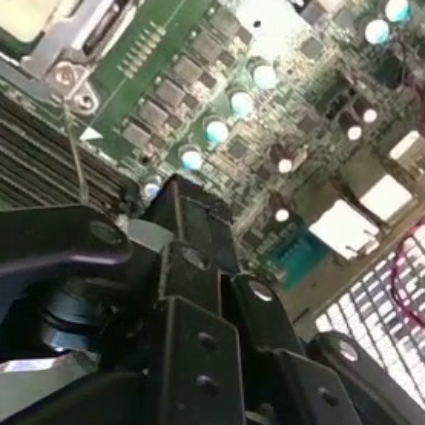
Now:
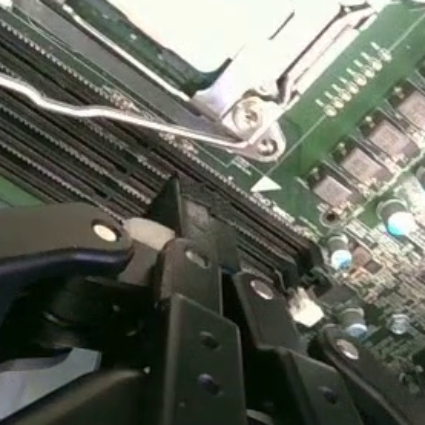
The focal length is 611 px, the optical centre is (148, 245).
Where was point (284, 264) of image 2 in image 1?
[112, 198]
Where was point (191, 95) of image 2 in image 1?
[19, 61]
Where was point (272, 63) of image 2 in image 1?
[74, 36]
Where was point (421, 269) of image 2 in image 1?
hidden
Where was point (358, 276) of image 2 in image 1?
hidden
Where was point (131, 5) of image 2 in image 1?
out of view
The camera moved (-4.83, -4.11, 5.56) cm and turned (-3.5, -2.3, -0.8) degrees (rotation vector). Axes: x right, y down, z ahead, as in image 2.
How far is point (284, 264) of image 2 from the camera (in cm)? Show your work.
Same point in image 1: (112, 198)
Lens distortion: small
Corrected for the turn = (112, 198) rotated by (3.5, 2.3, 0.8) degrees = (137, 160)
Parallax in x = 137 - 284 = -147 px
Pixels from centre = 137 - 148 = -11 px
Depth = (focal length * move right - pixels from centre * move ahead) / parallax = (611 * (-4.83) - (-11) * 5.56) / (-147) = (-2951.13 - (-61.16)) / (-147) = -2889.97 / (-147) = 19.7 cm
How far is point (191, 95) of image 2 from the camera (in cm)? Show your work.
Same point in image 1: (19, 61)
Lens distortion: small
Corrected for the turn = (19, 61) rotated by (3.5, 2.3, 0.8) degrees = (45, 19)
Parallax in x = 45 - 191 = -146 px
Pixels from centre = 45 - 148 = -103 px
Depth = (focal length * move right - pixels from centre * move ahead) / parallax = (611 * (-4.83) - (-103) * 5.56) / (-146) = (-2951.13 - (-572.68)) / (-146) = -2378.45 / (-146) = 16.3 cm
